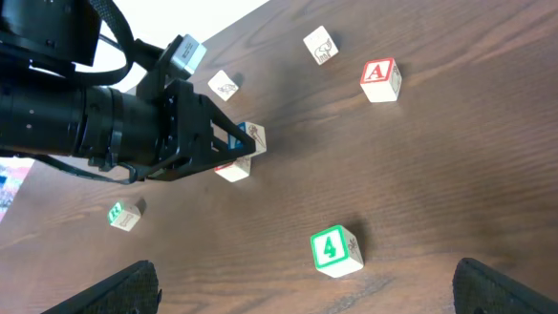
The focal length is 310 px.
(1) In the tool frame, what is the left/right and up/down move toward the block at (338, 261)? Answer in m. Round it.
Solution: Move 0.03 m to the right and 0.09 m down.
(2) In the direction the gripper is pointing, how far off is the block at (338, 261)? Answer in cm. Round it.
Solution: The block at (338, 261): 11 cm.
